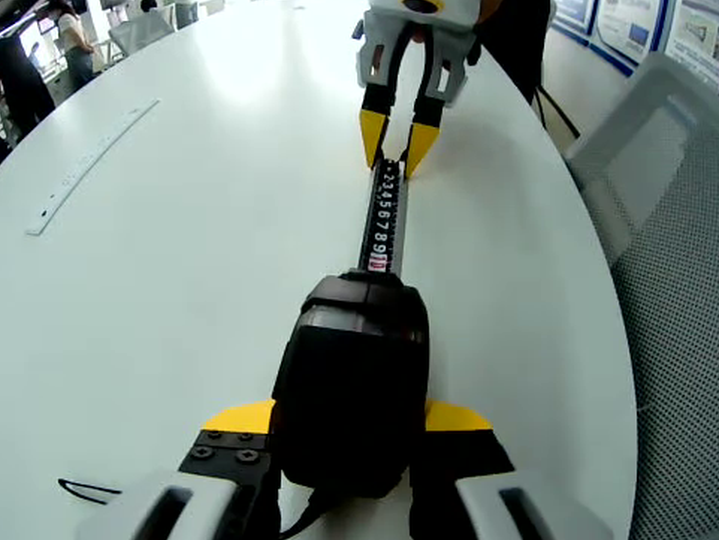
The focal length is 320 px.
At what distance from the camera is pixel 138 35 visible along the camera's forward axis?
1.187m

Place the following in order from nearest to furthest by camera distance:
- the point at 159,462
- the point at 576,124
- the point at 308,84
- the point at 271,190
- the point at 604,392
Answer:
the point at 159,462 → the point at 604,392 → the point at 271,190 → the point at 308,84 → the point at 576,124

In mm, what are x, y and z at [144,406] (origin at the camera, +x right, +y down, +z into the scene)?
(-131, 85, 145)

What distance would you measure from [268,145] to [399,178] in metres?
0.140

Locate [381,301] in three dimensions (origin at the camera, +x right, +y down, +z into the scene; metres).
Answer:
(0.007, 0.010, 0.096)

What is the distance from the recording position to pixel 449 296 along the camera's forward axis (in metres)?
0.192

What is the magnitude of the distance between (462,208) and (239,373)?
199 mm

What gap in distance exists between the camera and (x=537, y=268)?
0.668 ft

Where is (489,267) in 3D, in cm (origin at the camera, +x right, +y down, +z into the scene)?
(9.0, -0.2, 20.5)

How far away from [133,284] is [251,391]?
13.0 cm

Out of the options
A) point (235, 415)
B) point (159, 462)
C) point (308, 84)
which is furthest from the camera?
point (308, 84)

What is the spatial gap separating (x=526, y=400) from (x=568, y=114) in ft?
6.777

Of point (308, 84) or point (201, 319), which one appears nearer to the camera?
point (201, 319)

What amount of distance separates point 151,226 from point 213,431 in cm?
21.5

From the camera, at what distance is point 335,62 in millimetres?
439

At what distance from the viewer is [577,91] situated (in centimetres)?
128.7

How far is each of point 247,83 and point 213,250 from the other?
1.100 ft

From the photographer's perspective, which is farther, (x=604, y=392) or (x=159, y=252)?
(x=159, y=252)

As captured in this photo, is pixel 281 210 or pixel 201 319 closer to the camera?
pixel 201 319

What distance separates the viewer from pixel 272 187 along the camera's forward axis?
0.249 metres

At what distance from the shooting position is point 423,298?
0.191 meters

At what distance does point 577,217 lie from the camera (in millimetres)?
236

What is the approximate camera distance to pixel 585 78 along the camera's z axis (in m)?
1.168
